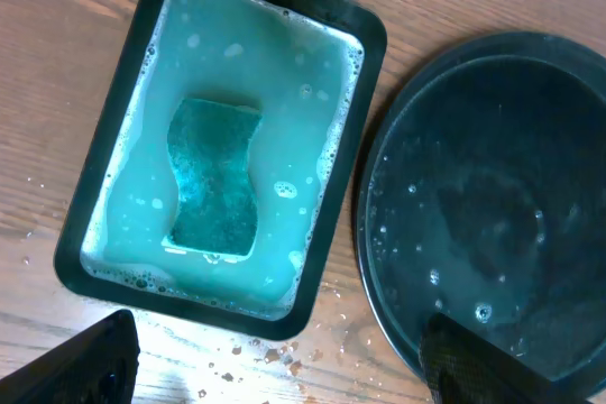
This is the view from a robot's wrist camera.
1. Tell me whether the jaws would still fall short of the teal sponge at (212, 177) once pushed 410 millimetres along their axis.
No.
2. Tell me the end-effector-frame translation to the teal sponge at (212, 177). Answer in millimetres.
left by 54, then down by 41, then forward by 206
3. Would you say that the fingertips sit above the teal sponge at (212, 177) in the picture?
No.
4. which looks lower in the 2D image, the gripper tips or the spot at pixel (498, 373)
The spot at pixel (498, 373).
